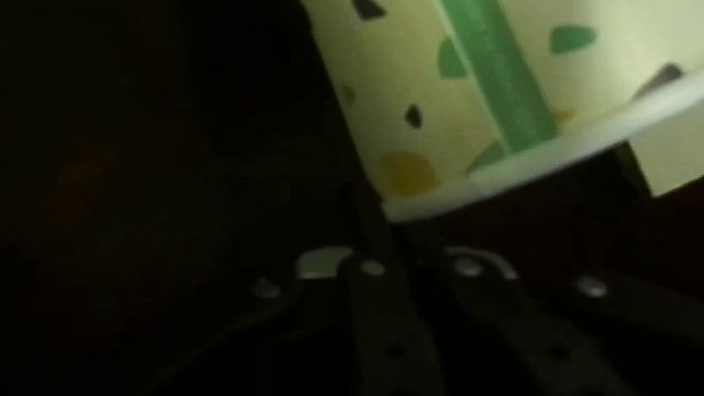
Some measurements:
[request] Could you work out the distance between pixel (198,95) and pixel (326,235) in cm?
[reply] 6.2
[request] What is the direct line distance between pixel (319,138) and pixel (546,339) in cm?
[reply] 14.2
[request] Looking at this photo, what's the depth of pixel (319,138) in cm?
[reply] 23.7
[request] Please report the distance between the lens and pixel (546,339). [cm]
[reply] 10.4
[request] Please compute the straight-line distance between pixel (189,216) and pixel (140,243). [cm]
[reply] 1.9
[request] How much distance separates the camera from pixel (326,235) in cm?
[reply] 25.0
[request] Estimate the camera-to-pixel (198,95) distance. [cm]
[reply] 22.6
